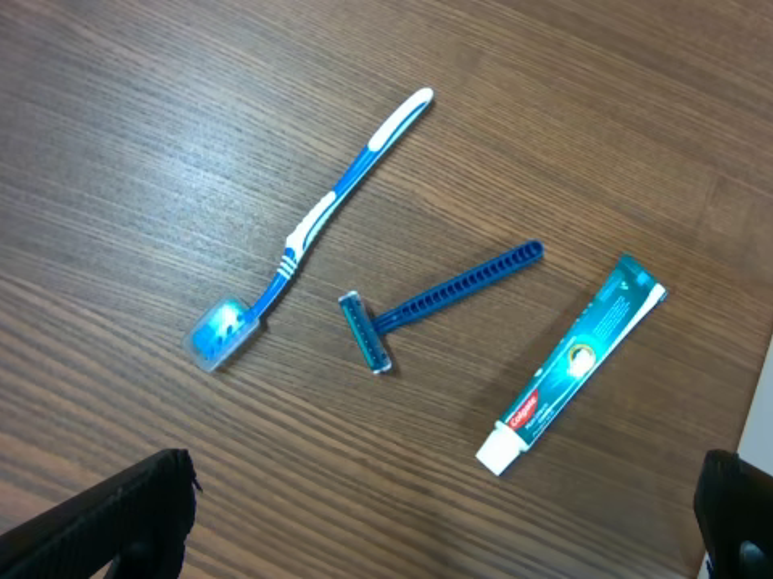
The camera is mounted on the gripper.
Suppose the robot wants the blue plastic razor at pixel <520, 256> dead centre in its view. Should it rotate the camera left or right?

right

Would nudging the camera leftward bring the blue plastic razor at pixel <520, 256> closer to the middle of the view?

no

